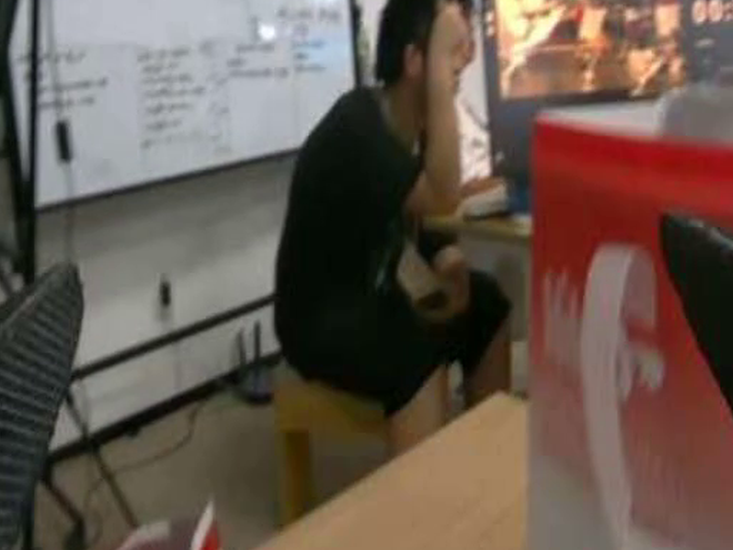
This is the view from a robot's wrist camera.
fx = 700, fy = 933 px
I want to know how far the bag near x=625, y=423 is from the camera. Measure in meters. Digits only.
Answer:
0.38
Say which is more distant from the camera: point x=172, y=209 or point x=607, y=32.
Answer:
point x=172, y=209
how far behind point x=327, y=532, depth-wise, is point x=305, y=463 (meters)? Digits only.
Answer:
1.44
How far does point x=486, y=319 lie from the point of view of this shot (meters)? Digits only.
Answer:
1.84
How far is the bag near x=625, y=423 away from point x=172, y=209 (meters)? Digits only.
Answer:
2.55
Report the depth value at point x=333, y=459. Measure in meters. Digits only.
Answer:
2.36
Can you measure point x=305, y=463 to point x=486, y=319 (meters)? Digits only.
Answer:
0.66
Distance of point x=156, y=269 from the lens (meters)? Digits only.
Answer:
2.74
